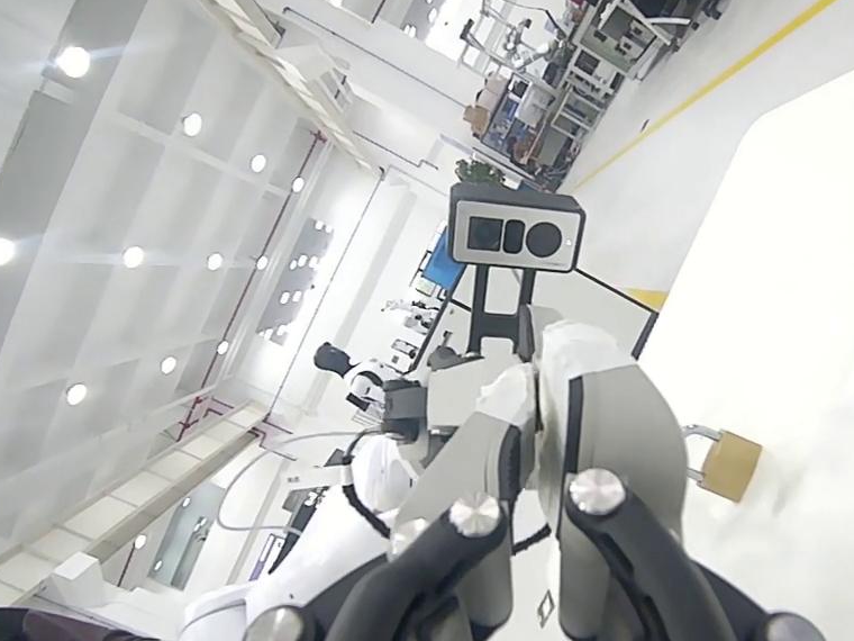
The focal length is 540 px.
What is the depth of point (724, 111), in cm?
287.3
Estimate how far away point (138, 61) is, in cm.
373.6
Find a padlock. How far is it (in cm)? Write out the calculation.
Location: (728, 465)
Edge pixels: (703, 488), (726, 431)
Apparent size = sqrt((726 - 703)**2 + (488 - 431)**2) = 61 px
Physical size ~ 4.4 cm
Depth = focal length * physical size / apparent size = 540 * 4.4 / 61 = 39.0 cm
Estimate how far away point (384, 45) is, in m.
4.991
